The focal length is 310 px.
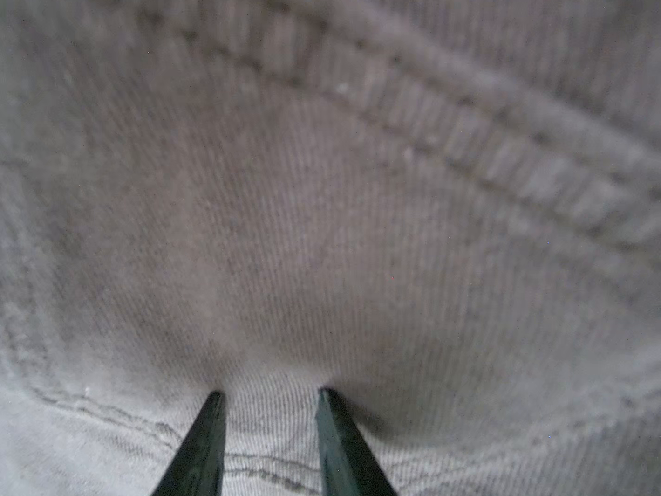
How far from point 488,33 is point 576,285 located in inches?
2.11

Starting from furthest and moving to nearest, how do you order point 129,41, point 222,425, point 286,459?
point 286,459 → point 222,425 → point 129,41

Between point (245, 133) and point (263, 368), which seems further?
point (263, 368)

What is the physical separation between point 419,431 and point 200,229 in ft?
0.269

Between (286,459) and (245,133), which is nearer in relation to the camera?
(245,133)

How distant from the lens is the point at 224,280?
0.278ft

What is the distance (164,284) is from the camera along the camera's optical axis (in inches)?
3.40

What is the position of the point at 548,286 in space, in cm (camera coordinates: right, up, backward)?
(4.7, -0.8, -8.1)

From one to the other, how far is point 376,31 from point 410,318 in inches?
2.45

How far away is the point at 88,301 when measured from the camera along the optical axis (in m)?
0.087

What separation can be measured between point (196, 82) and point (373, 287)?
2.49 inches

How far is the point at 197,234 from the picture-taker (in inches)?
3.21

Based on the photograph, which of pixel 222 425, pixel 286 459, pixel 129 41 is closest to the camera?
pixel 129 41

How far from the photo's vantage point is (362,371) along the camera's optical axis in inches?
3.63

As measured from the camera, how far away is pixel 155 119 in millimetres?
70

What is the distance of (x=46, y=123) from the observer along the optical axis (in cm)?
6.7

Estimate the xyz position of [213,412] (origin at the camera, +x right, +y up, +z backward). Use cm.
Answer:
(-3.0, -3.9, -7.9)

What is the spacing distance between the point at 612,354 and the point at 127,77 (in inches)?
4.99

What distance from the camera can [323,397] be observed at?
0.308ft

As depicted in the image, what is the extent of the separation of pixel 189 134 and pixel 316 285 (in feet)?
0.158

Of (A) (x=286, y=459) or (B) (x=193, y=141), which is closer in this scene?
(B) (x=193, y=141)

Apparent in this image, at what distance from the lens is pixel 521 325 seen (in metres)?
0.085

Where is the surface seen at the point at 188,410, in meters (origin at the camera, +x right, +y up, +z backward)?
(-0.049, -0.051, -0.102)
